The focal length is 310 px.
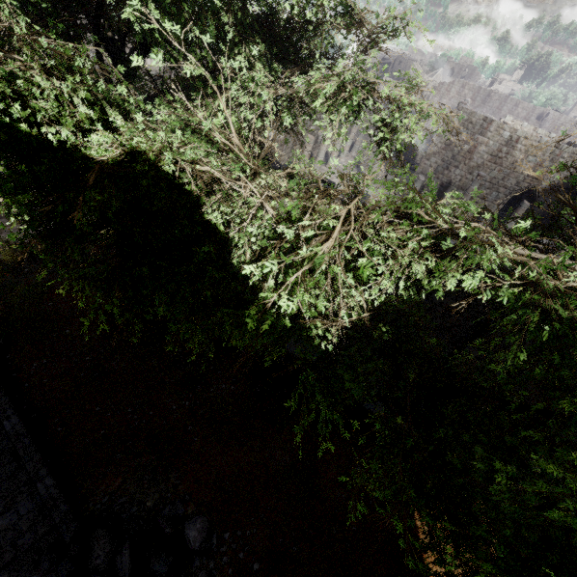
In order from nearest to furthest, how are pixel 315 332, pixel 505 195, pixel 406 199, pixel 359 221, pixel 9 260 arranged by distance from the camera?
pixel 359 221, pixel 406 199, pixel 315 332, pixel 9 260, pixel 505 195

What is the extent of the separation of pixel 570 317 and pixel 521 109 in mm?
75087

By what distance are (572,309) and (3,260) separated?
17335 mm

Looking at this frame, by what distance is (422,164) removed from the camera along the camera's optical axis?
2519cm

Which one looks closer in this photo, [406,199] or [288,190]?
[406,199]

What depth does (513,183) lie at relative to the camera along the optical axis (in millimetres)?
23504

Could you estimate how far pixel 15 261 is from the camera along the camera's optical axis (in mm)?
12596

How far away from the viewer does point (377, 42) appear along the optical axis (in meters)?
7.66

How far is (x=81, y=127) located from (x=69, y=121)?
35 cm

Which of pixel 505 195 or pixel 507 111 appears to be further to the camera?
pixel 507 111

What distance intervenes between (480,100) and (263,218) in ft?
246

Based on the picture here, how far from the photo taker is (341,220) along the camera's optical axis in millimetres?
2852

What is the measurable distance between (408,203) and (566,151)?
26761 mm

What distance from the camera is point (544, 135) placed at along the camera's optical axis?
28.6 meters

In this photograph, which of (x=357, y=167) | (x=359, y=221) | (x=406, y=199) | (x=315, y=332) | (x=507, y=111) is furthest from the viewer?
(x=507, y=111)

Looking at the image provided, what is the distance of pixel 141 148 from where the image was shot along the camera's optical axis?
3.92 m

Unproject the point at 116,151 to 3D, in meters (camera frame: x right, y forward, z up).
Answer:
(-2.30, 4.09, 1.82)

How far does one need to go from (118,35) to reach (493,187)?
85.9 ft

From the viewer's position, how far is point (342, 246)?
2.64 meters

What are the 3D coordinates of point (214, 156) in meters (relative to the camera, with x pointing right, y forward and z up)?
(-1.00, 4.19, 1.79)

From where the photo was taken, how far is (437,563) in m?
3.42

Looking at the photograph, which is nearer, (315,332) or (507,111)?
(315,332)

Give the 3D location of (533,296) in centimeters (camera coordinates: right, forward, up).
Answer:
(221, 283, -7)
